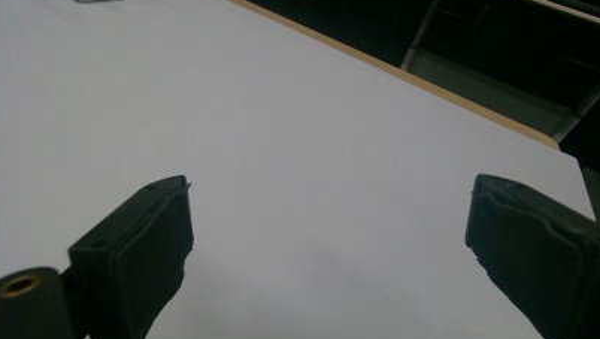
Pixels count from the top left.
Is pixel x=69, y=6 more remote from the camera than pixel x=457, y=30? Nope
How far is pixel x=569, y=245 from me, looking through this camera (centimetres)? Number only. 6.2
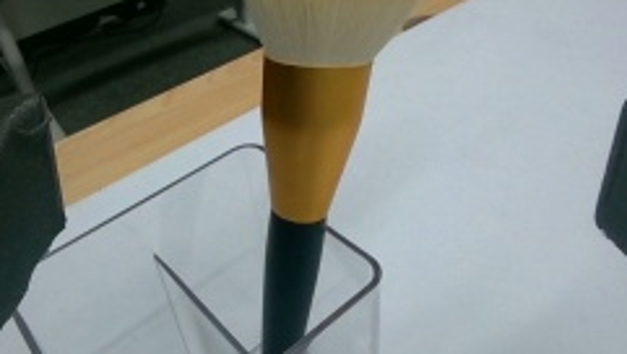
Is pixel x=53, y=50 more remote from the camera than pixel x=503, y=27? Yep
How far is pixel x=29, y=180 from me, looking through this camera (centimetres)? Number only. 8.0
